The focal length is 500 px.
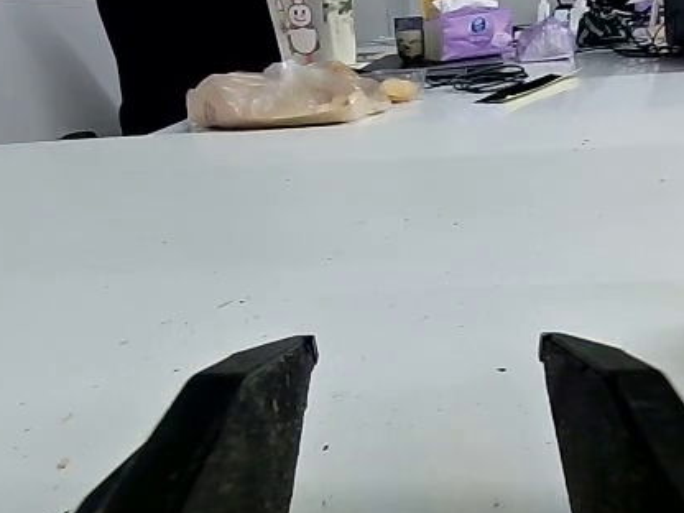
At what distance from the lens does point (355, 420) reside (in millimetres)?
135

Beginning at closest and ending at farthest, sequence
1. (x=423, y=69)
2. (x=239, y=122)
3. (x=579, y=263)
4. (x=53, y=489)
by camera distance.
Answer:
(x=53, y=489) → (x=579, y=263) → (x=239, y=122) → (x=423, y=69)

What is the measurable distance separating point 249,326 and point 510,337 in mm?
96

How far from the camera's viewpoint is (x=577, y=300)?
176 millimetres

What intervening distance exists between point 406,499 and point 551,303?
100 mm

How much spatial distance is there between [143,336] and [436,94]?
580 millimetres

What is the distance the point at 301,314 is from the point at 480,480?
0.329ft

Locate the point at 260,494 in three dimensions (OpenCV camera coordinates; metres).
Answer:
(-0.012, 0.036, 0.073)

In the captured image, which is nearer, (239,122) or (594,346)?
(594,346)

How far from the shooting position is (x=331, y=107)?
1.732 ft

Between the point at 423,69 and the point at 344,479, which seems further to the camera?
the point at 423,69

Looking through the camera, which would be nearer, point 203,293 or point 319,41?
point 203,293

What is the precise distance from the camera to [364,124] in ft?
1.743

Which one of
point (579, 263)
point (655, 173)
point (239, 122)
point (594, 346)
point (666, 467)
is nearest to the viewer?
point (666, 467)

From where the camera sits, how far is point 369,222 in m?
0.275

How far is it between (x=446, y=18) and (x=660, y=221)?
2.303 feet

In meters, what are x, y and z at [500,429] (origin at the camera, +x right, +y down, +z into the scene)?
(0.042, 0.046, 0.124)

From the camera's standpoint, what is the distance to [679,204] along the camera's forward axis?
9.84 inches

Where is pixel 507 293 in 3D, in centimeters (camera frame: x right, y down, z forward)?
(6.4, 1.4, 18.7)

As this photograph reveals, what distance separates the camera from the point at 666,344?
144mm

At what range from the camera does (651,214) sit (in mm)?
242

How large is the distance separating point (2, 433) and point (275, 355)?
11.6cm

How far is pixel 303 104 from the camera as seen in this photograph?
0.537 m
